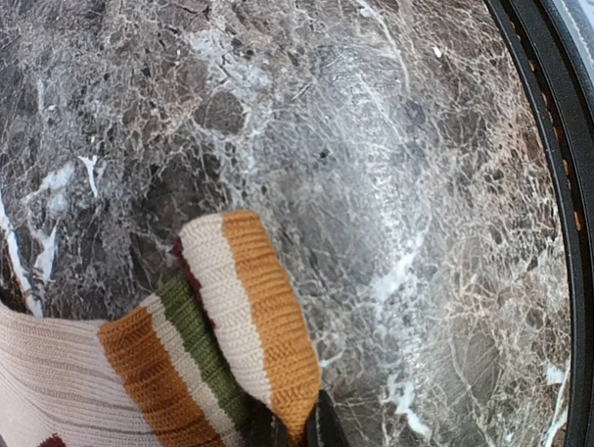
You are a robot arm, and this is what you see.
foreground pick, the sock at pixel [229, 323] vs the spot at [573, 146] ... sock at pixel [229, 323]
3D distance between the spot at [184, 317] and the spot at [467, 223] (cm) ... 9.9
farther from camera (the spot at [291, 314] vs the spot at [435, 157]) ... spot at [435, 157]
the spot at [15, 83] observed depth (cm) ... 10.4
